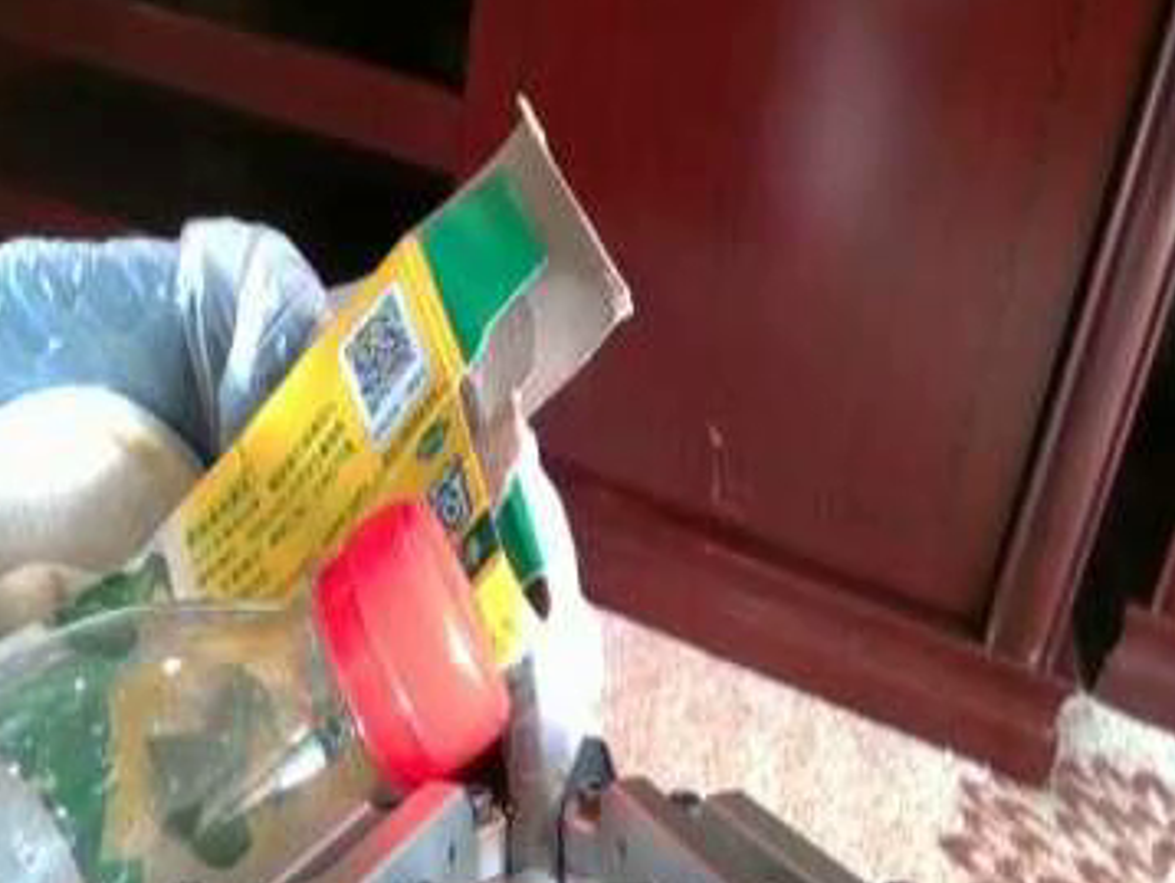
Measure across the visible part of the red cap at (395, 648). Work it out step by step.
Physical span ≈ 2.1 cm
Edge pixels: (335, 673), (476, 617)
Apparent span = √((476 - 335)² + (673 - 617)²) = 152 px
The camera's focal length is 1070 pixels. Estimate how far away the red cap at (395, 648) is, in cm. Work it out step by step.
Distance from the camera = focal length × physical span / apparent span = 1070 × 2.1 / 152 = 14.8 cm
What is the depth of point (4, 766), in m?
0.154
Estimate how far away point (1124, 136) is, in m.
0.675
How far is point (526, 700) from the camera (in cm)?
16.8
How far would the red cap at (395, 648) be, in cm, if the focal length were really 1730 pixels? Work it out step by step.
Distance from the camera = focal length × physical span / apparent span = 1730 × 2.1 / 152 = 23.9 cm
